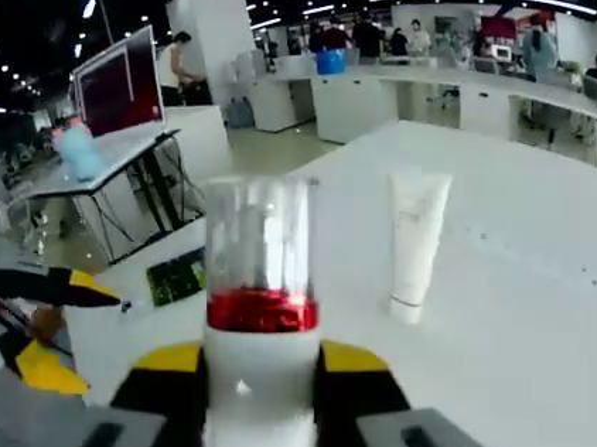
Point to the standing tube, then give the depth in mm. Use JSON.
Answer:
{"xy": [415, 242], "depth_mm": 263}

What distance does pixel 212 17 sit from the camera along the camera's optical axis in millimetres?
3437

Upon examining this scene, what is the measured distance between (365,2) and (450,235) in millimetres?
5820

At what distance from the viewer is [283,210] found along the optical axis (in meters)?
0.09

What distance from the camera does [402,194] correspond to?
0.831 feet

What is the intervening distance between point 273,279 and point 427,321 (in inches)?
11.69

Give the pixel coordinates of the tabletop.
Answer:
(524, 290)

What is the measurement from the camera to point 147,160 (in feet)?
2.42

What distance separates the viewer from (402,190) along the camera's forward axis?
0.25 metres

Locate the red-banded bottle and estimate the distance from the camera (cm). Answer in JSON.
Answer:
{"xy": [258, 348], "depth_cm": 8.5}

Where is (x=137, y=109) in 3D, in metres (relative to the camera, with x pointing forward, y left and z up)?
(0.566, 0.359, 0.260)

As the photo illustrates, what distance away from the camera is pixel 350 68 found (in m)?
3.09

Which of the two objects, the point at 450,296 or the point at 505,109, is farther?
the point at 505,109

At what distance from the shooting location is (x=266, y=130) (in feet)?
12.64

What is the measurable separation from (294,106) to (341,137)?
3.535 ft

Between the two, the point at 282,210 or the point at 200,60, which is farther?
the point at 200,60

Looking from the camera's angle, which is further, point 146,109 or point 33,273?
point 146,109

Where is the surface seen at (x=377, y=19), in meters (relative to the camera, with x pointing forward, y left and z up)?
(4.485, -1.614, 3.784)

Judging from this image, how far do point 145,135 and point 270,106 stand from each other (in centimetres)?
329.6

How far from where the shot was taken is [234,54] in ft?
12.57
